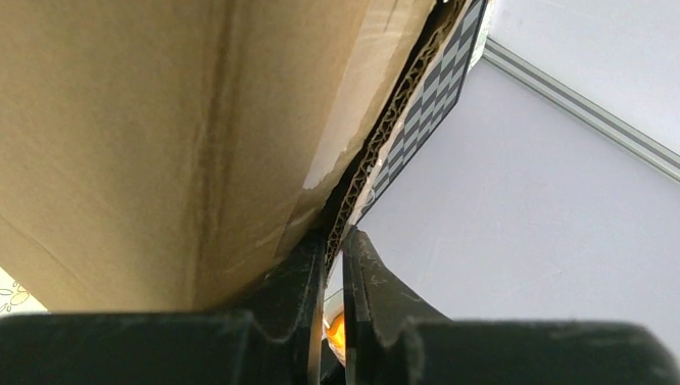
Prompt: What distance is the spot at 254,97 from the camera at?
[a] 17.3 centimetres
[b] 6.3 centimetres
[c] 10.4 centimetres
Response: [b] 6.3 centimetres

Prompt: Depth estimate for the spot at 472,289, please.
[a] 76.0 centimetres
[b] 48.7 centimetres
Response: [a] 76.0 centimetres

Prompt: Of the two, the spot at 171,242 and the spot at 4,222, which is closest to the camera?
[a] the spot at 171,242
[b] the spot at 4,222
Response: [a] the spot at 171,242

Prompt: Verify: the spot at 95,49 has smaller depth from the camera than the spot at 10,222.
[a] Yes
[b] No
Response: [a] Yes

Prompt: Taking 8 centimetres as the threshold, is the spot at 282,269 beyond it from the camera?
[a] No
[b] Yes
Response: [b] Yes

Prompt: Measure the straight-line distance from the spot at 282,269 to the spot at 472,289.
[a] 71.7 centimetres
[b] 51.1 centimetres
[c] 100.7 centimetres
[d] 141.4 centimetres
Response: [a] 71.7 centimetres

